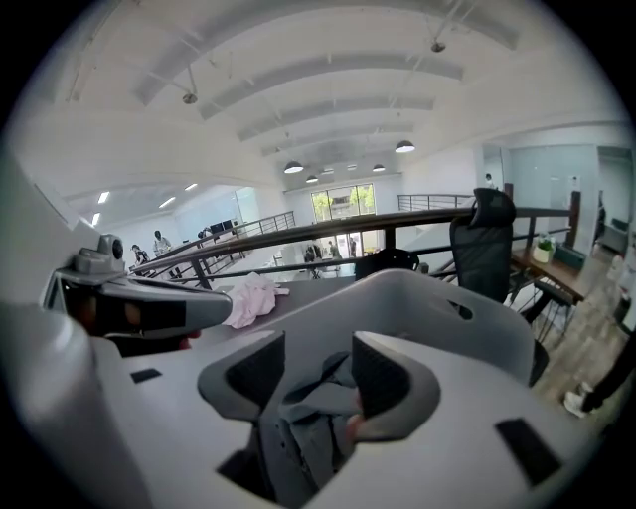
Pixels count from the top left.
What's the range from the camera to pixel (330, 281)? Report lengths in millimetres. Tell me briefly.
The camera is separated from pixel (330, 281) by 731 millimetres.

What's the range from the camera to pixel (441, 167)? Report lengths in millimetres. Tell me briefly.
The camera is separated from pixel (441, 167) by 3222 millimetres.

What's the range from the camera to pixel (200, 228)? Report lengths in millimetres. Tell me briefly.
The camera is separated from pixel (200, 228) by 5060 millimetres.

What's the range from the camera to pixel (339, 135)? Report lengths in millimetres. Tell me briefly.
The camera is separated from pixel (339, 135) by 4066 millimetres.

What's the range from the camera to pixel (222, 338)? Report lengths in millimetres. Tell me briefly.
The camera is separated from pixel (222, 338) by 455 millimetres.

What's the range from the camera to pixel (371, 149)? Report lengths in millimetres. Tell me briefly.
The camera is separated from pixel (371, 149) by 5001 millimetres.

